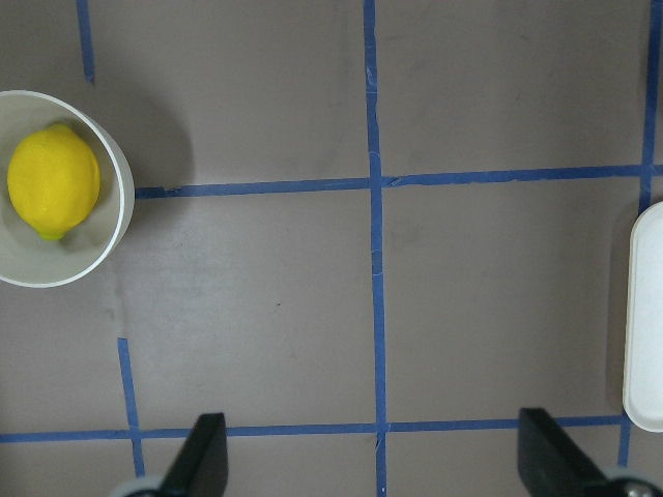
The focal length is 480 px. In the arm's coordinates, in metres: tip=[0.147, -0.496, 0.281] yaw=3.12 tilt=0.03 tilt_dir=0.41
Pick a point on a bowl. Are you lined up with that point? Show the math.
Bowl: at (63, 270)
Where the gripper would land: (355, 273)
Offset right in the image ≈ -0.238 m
Offset up in the image ≈ 0.015 m
Image right, in the arm's axes = (cos(yaw), sin(yaw)) = (cos(3.12), sin(3.12)) = (-1.000, 0.022)
Image up, in the arm's axes = (-sin(yaw), cos(yaw)) = (-0.022, -1.000)
Move = offset right × image right + offset up × image up = -0.238 × (-1.000, 0.022) + 0.015 × (-0.022, -1.000) = (0.238, -0.020) m
New position = tip + move = (0.147, -0.496) + (0.238, -0.020) = (0.385, -0.516) m
Length of the move = √(0.238² + (-0.020)²) = 0.239 m
Lined up (within 0.02 m)? 0.239 ≥ 0.02, so no
